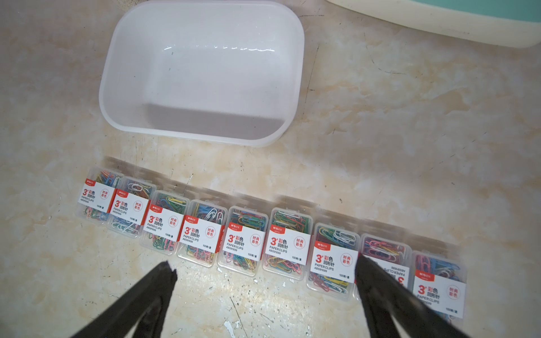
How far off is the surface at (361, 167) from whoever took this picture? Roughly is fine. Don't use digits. two hundred fifty-one millimetres
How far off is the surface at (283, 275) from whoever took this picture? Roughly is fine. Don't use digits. two hundred twenty-six millimetres
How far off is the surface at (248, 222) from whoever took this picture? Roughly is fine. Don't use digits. two hundred thirty-seven millimetres
